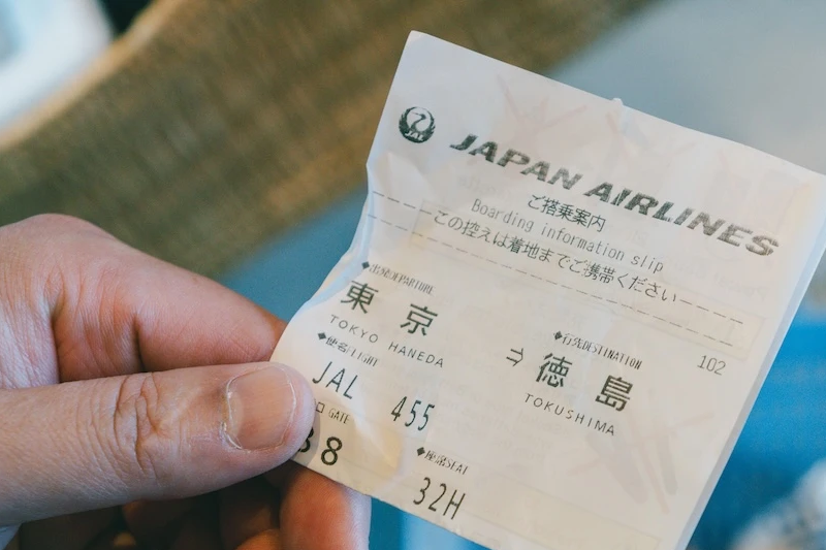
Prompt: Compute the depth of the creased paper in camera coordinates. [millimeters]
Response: Approx. 186 mm.

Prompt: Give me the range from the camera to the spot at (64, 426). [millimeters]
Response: Approx. 181 mm.

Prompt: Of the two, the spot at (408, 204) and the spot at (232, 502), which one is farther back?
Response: The spot at (232, 502).

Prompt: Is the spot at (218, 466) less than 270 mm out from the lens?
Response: Yes.

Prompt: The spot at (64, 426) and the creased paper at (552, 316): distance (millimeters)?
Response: Approx. 86 mm.

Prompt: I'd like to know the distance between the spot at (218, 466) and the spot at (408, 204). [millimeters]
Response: Approx. 58 mm.

